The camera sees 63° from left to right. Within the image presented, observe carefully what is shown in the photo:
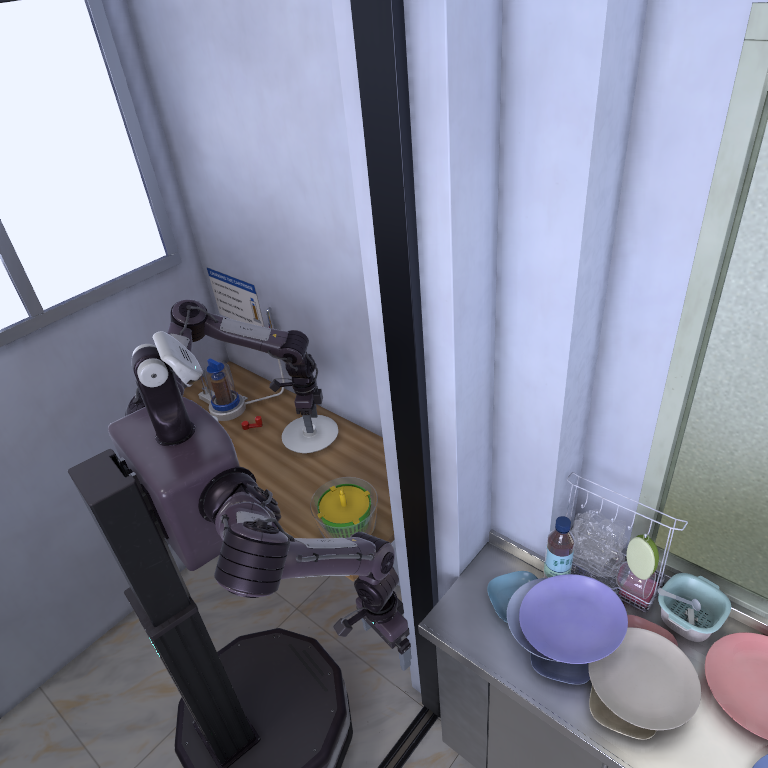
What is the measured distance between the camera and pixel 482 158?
1.01 meters

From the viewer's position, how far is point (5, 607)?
2.06 metres

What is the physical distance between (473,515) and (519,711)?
1.548 ft

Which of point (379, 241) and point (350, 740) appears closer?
point (379, 241)

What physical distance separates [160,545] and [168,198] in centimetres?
121.2

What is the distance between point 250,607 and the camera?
96.94 inches

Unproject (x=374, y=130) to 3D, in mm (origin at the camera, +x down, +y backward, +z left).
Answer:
(-399, -977, 15)

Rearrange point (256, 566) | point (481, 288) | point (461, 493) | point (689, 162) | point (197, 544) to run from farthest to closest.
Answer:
point (461, 493), point (197, 544), point (481, 288), point (689, 162), point (256, 566)

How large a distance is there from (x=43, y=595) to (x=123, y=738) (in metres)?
0.56

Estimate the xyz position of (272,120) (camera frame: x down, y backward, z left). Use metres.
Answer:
(-0.673, -1.585, 0.285)

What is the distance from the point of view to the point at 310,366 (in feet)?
5.69

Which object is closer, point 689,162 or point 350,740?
point 689,162

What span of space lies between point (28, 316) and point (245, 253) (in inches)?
25.76

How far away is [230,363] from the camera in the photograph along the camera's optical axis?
242.5cm

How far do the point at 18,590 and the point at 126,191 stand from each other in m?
1.36

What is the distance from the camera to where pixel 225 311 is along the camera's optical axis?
7.406 ft

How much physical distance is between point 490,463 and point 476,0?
3.114 feet

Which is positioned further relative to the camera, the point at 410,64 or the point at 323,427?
the point at 323,427

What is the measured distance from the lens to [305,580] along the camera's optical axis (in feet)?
8.34

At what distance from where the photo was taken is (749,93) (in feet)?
2.95

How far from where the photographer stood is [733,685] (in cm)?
128.2

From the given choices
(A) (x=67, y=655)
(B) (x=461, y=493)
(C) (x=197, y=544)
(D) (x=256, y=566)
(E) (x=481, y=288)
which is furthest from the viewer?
(A) (x=67, y=655)

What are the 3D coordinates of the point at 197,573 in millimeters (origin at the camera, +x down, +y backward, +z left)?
(799, -2617, 786)
